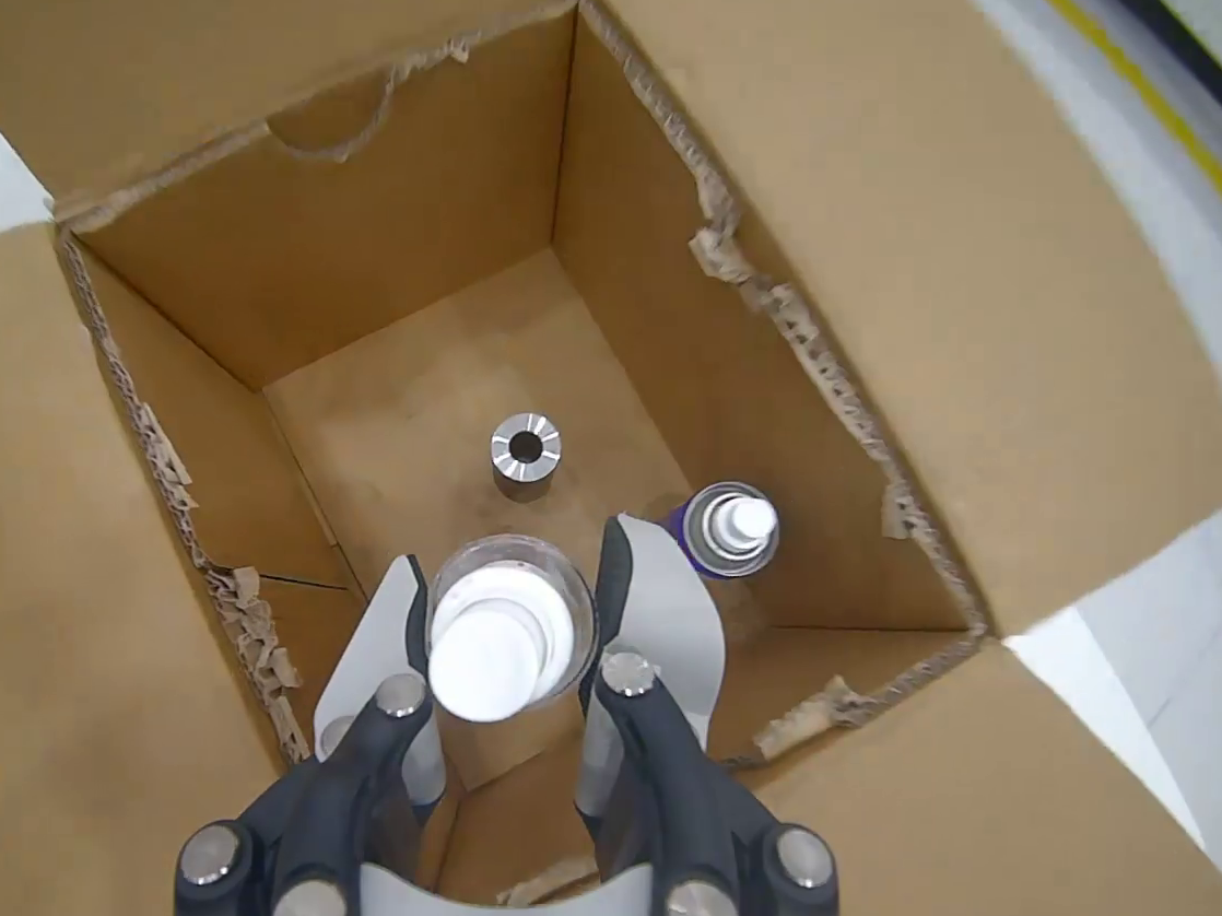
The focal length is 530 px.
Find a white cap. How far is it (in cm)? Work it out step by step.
Pixel: (743, 523)
Edge pixels: (712, 524), (777, 524)
Apparent span = 777 − 712 = 65 px
Actual span ≈ 2.6 cm
Distance from the camera = focal length × actual span ÷ apparent span = 530 × 2.6 ÷ 65 = 21.2 cm
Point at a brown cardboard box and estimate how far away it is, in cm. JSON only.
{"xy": [777, 225], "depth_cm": 18.8}
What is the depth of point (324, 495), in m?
0.326
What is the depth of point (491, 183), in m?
0.275
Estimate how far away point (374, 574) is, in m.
0.321
